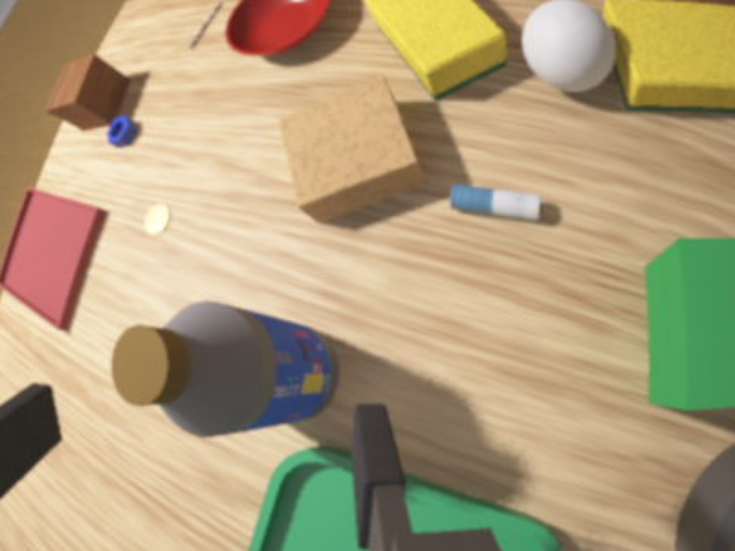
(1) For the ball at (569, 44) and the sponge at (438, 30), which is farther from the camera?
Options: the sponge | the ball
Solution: the sponge
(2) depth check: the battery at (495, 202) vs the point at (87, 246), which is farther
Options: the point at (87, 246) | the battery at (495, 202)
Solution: the point at (87, 246)
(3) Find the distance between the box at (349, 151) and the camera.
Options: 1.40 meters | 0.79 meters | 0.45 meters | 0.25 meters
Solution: 0.25 meters
